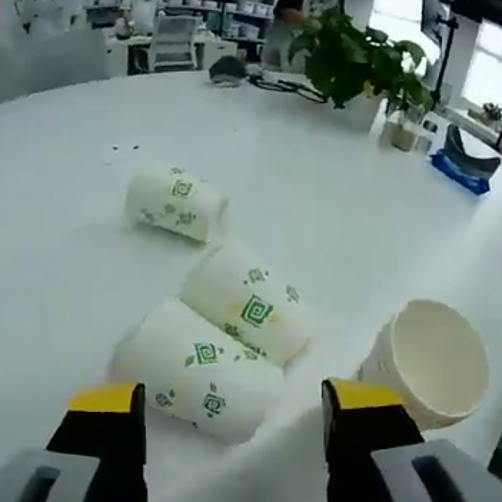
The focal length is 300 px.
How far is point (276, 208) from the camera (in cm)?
36.7
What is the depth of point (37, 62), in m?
0.68
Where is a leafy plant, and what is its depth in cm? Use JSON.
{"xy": [349, 63], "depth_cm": 55.8}
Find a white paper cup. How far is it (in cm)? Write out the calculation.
Location: (232, 286)
Edges: (198, 264), (310, 341)
Span in pixels = sqrt((310 - 198)**2 + (341 - 264)**2) = 136 px
Physical span ~ 8.7 cm
Depth = focal length * physical span / span in pixels = 300 * 8.7 / 136 = 19.2 cm
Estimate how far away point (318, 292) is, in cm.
27.1
